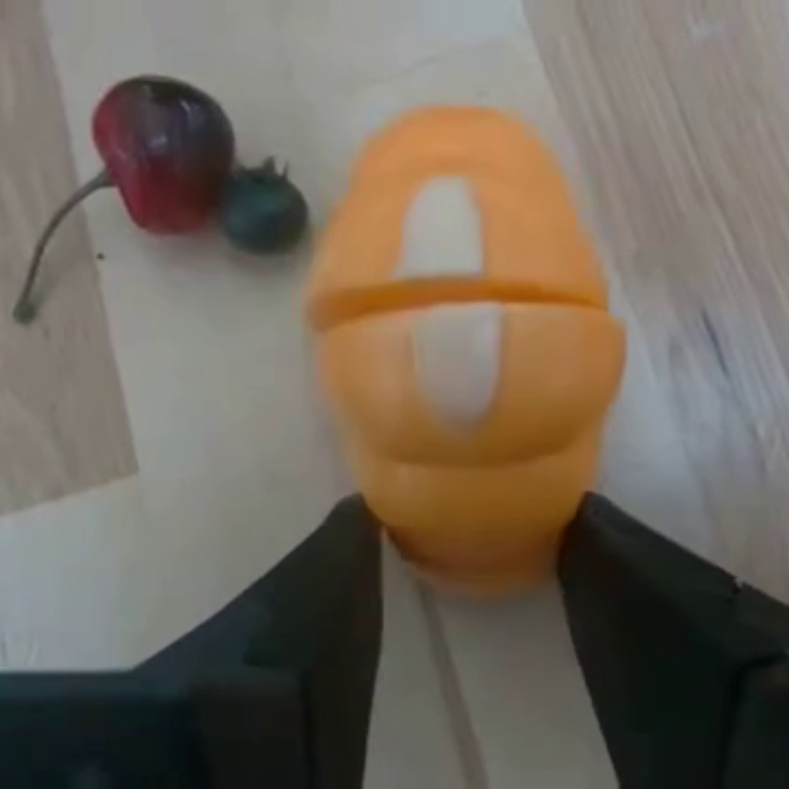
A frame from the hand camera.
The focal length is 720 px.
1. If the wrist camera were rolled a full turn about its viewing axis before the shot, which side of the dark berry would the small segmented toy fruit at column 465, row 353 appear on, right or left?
Right
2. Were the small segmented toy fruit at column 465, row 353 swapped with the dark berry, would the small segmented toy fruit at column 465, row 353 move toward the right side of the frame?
No
